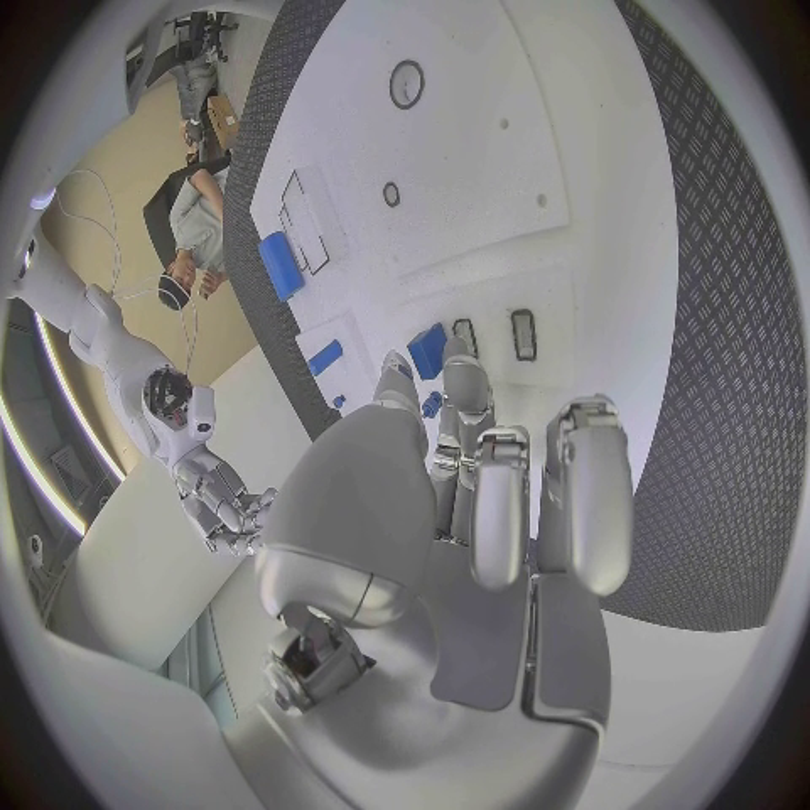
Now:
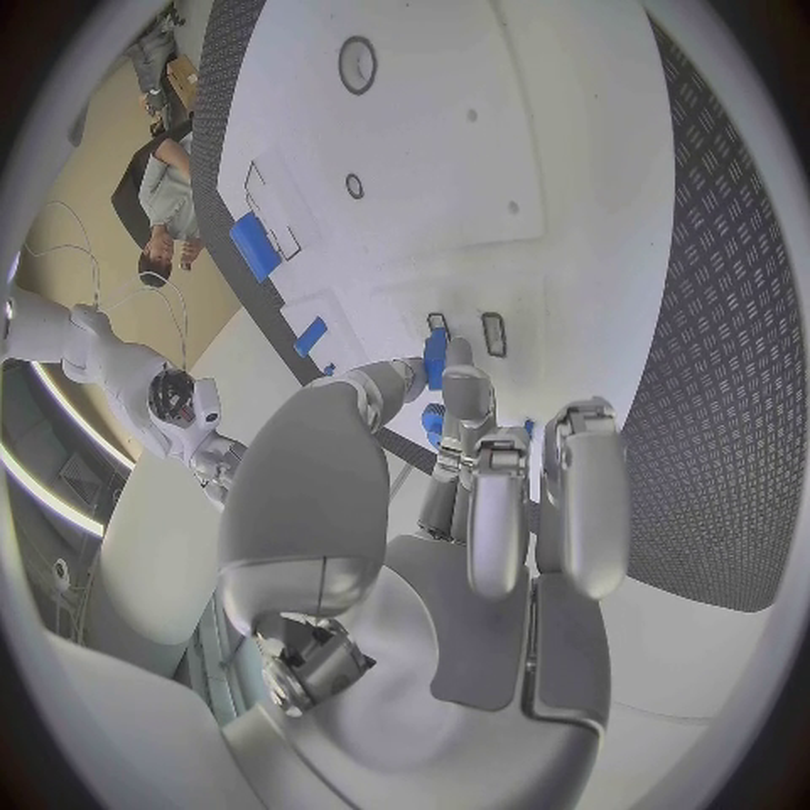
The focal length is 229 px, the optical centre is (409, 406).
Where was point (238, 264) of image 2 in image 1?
[258, 291]
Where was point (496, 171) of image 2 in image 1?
[526, 169]
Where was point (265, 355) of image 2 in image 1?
[272, 399]
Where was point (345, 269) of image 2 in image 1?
[370, 285]
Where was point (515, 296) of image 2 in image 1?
[544, 289]
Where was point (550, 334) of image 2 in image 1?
[578, 330]
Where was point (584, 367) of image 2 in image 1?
[613, 362]
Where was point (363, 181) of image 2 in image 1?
[401, 188]
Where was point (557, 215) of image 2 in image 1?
[579, 206]
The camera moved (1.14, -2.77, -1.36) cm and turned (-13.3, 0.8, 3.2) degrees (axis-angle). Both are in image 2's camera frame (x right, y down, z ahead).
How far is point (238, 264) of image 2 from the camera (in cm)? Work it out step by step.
Match in image 1: (258, 291)
Lens distortion: too large to triangulate
Depth by eye ≈ 32.4 cm
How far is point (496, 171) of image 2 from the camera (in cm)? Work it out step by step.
Match in image 1: (526, 169)
Lens distortion: too large to triangulate
Depth by eye ≈ 6.2 cm
